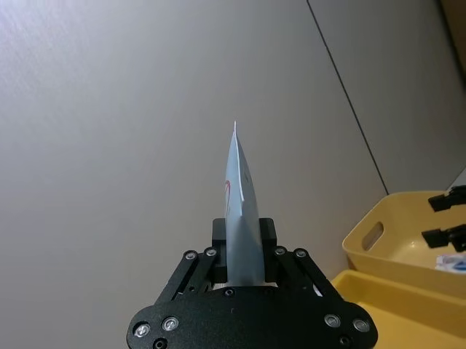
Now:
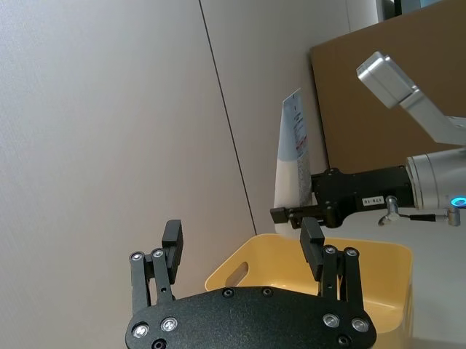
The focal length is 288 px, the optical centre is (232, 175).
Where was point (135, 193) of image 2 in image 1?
[271, 172]
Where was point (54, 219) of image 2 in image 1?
[218, 201]
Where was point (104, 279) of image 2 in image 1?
hidden
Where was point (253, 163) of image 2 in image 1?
[375, 123]
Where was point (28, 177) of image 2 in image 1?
[196, 172]
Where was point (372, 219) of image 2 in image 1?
out of view
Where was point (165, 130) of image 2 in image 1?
[287, 111]
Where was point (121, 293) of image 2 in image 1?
hidden
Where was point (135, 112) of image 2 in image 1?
[260, 102]
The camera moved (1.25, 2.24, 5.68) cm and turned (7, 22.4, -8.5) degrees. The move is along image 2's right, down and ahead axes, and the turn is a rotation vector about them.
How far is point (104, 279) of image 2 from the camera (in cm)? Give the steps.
Same point in image 1: hidden, so can't triangulate
Depth: about 36.2 cm
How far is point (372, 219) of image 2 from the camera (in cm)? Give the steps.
Same point in image 1: out of view, so can't triangulate
Depth: about 81.2 cm
